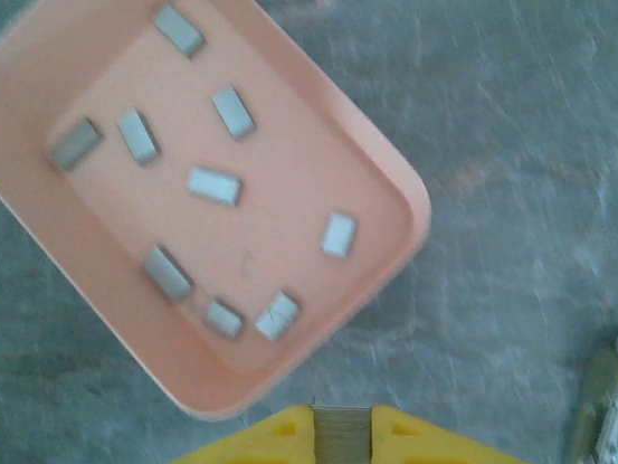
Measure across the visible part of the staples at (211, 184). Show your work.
Physical size ≈ 2.6 cm
Edges: (189, 178), (238, 192)
Size in the image = √((238 − 189)² + (192 − 178)²) = 51 px
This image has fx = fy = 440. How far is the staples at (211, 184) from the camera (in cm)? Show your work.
Distance = focal length × physical size ÷ size in the image = 440 × 2.6 ÷ 51 = 22.4 cm
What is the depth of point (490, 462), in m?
0.067
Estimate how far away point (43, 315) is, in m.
0.226
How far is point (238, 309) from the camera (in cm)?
21.4
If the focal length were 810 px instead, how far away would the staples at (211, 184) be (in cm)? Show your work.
Distance = focal length × physical size ÷ size in the image = 810 × 2.6 ÷ 51 = 41.3 cm
